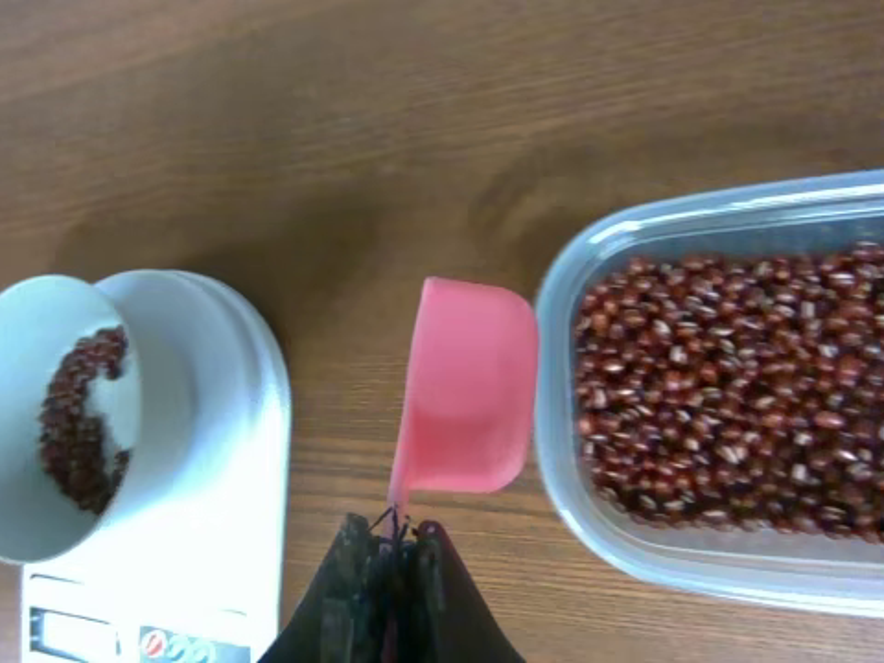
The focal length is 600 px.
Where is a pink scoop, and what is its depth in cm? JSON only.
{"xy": [465, 439], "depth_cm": 10.9}
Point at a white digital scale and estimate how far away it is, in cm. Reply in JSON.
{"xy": [161, 592], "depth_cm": 28.8}
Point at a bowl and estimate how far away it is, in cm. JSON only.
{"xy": [17, 518], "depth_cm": 26.6}
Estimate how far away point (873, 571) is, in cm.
15.5
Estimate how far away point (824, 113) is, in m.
0.239
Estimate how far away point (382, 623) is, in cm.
7.5
